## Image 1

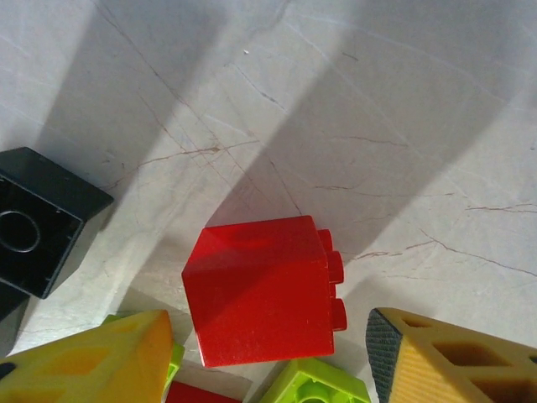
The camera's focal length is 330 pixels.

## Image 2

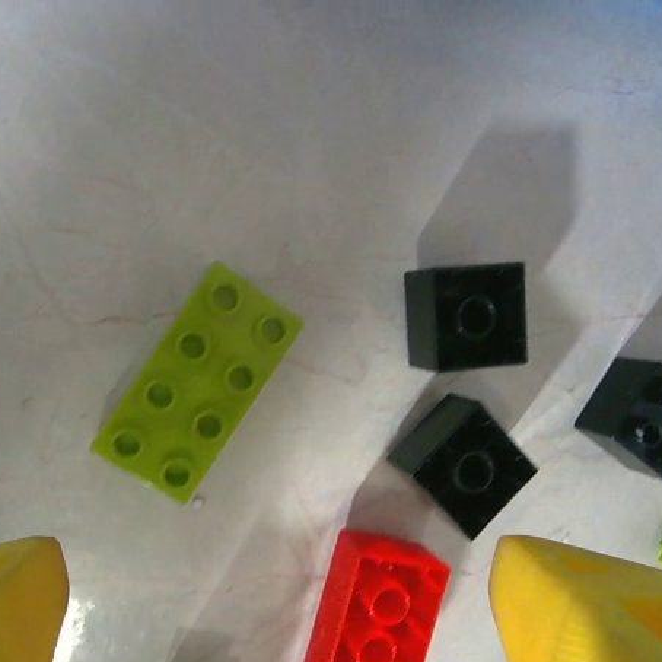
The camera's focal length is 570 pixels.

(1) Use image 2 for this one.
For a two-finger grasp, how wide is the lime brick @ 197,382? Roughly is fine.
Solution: 31 millimetres
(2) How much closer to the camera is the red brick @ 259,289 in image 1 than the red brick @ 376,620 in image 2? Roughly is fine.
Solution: 89 millimetres
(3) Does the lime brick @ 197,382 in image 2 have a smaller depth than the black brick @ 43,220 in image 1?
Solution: no
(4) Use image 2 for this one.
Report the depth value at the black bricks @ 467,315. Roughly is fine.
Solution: 173 millimetres
